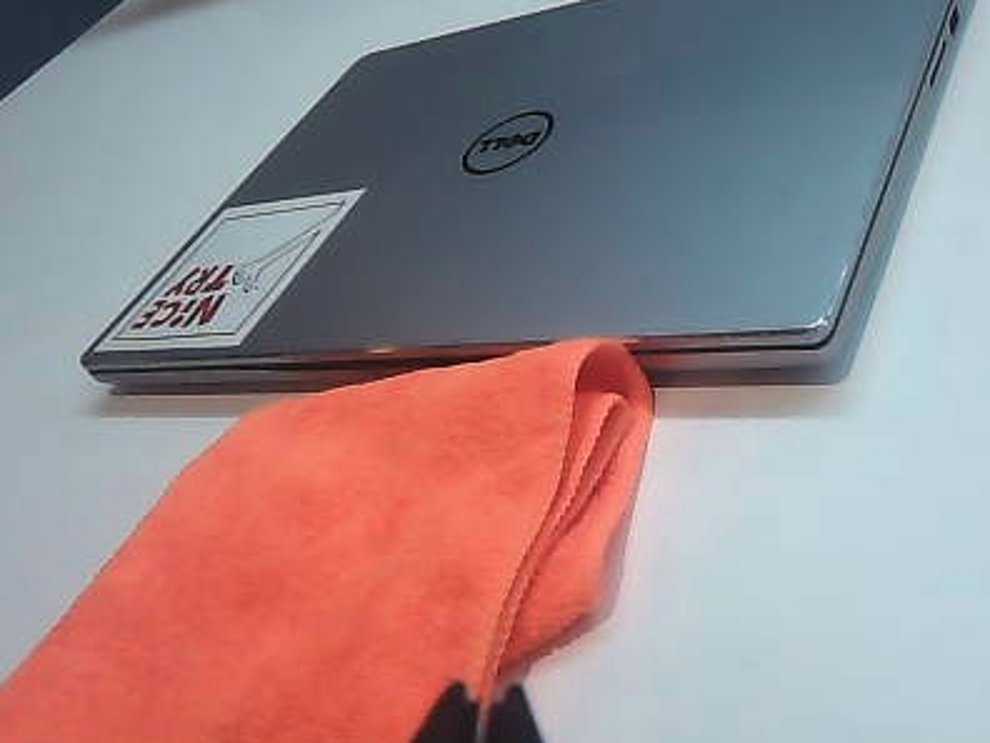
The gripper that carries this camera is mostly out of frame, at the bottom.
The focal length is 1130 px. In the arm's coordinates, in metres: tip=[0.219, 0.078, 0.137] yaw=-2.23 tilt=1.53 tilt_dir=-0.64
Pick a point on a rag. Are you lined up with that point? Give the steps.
Rag: pixel (331, 596)
Spot straight below the gripper: below the picture
Gap right in the picture ≈ -0.113 m
Gap up in the picture ≈ 0.138 m
Picture right, in the arm's axes = (cos(yaw), sin(yaw)) = (cos(-2.23), sin(-2.23)) = (-0.612, -0.790)
Picture up, in the arm's axes = (-sin(yaw), cos(yaw)) = (0.790, -0.612)
Move = gap right × picture right + gap up × picture up = -0.113 × (-0.612, -0.790) + 0.138 × (0.790, -0.612) = (0.178, 0.005) m
Goal = tip + move = (0.219, 0.078) + (0.178, 0.005) = (0.397, 0.083) m
Distance to move = √(0.178² + 0.005²) = 0.178 m
Lined up (within 0.02 m)? 0.178 ≥ 0.02, so no
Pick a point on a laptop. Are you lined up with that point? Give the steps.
Laptop: pixel (631, 173)
Spot straight below the gripper: below the picture
Gap right in the picture ≈ -0.024 m
Gap up in the picture ≈ 0.279 m
Picture right, in the arm's axes = (cos(yaw), sin(yaw)) = (cos(-2.23), sin(-2.23)) = (-0.612, -0.790)
Picture up, in the arm's axes = (-sin(yaw), cos(yaw)) = (0.790, -0.612)
Move = gap right × picture right + gap up × picture up = -0.024 × (-0.612, -0.790) + 0.279 × (0.790, -0.612) = (0.235, -0.152) m
Goal = tip + move = (0.219, 0.078) + (0.235, -0.152) = (0.454, -0.074) m
Distance to move = √(0.235² + (-0.152)²) = 0.280 m
Lined up (within 0.02 m)? 0.280 ≥ 0.02, so no
